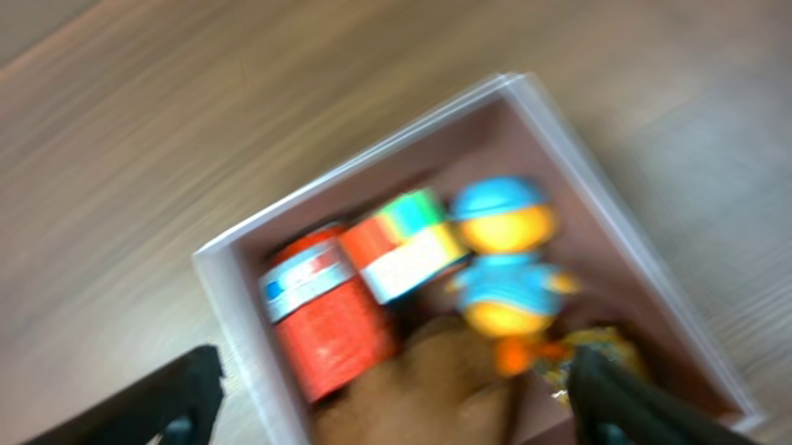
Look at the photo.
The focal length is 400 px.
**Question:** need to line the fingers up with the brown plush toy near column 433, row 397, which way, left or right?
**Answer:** The brown plush toy near column 433, row 397? right.

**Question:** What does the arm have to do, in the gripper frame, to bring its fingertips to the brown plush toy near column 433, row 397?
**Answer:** Move the gripper 0.8 inches to the right, 3.7 inches down and 2.8 inches forward.

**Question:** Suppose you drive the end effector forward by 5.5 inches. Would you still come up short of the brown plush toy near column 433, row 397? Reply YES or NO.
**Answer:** NO

